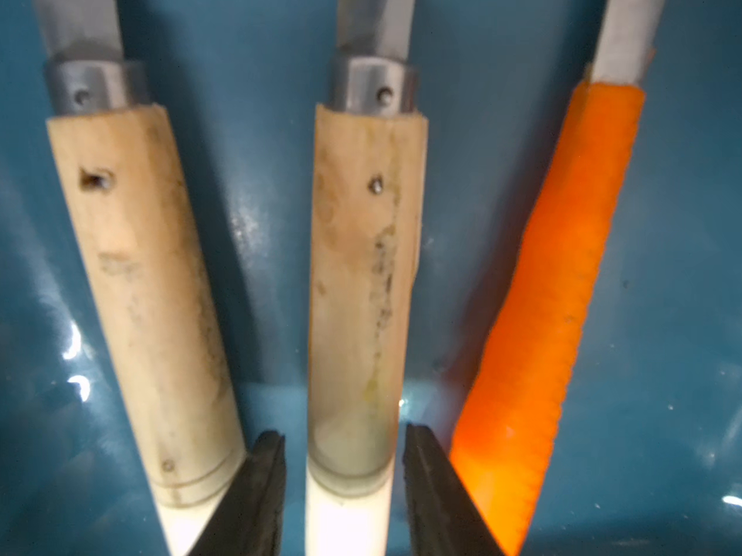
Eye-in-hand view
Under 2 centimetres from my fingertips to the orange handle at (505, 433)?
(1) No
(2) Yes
1

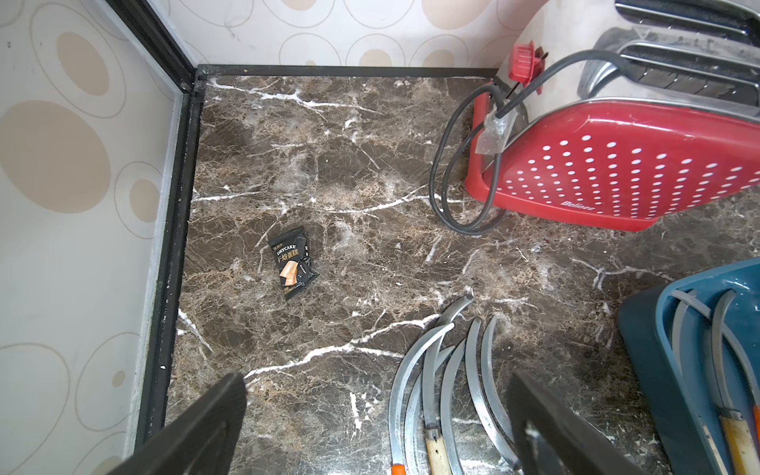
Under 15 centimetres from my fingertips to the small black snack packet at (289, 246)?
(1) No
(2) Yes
1

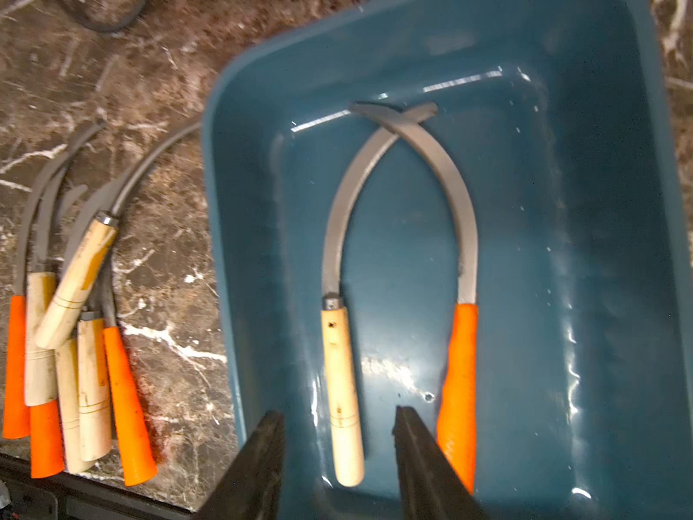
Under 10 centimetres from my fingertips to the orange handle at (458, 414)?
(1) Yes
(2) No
2

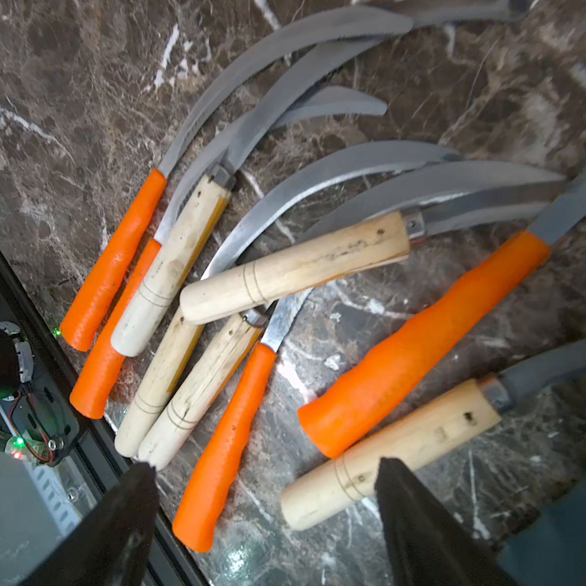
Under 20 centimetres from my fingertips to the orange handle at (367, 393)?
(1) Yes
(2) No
1

